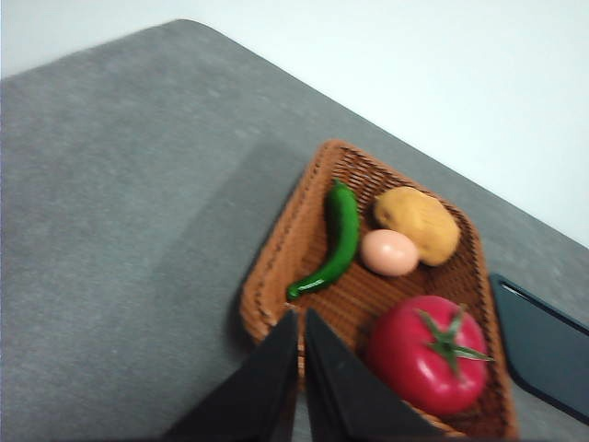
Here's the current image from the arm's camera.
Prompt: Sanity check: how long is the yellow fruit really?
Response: I'd put the yellow fruit at 92 mm.

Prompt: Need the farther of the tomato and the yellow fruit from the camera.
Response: The yellow fruit is the farther one.

